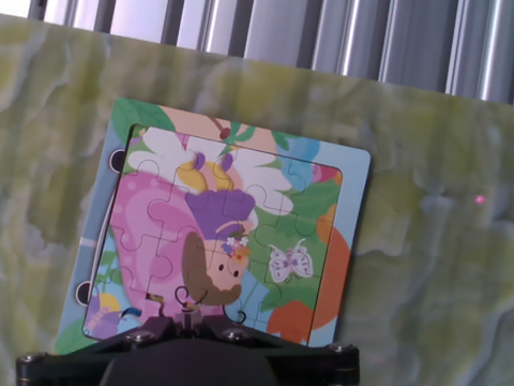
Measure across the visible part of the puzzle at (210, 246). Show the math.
Real size ≈ 13.9 cm
Edges: (102, 223), (344, 275)
Apparent size = √((344 − 102)² + (275 − 223)²) = 248 px
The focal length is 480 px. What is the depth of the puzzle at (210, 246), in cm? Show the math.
Depth = focal length × real size ÷ apparent size = 480 × 13.9 ÷ 248 = 26.9 cm
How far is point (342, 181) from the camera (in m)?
0.272
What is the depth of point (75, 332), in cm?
27.1
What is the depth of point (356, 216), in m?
0.270
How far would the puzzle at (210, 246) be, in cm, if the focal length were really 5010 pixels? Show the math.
Depth = focal length × real size ÷ apparent size = 5010 × 13.9 ÷ 248 = 280.8 cm
